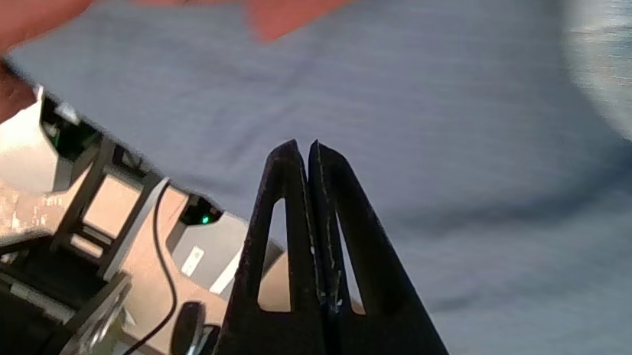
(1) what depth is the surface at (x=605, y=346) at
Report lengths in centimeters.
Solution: 25.1 cm
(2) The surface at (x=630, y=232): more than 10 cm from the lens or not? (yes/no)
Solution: yes
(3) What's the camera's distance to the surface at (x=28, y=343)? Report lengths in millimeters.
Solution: 414 mm
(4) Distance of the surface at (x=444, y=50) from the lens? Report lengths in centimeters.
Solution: 15.7 cm
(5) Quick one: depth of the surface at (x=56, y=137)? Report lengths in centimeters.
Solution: 85.1 cm
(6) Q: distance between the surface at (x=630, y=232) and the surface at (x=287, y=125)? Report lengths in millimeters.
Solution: 134 mm
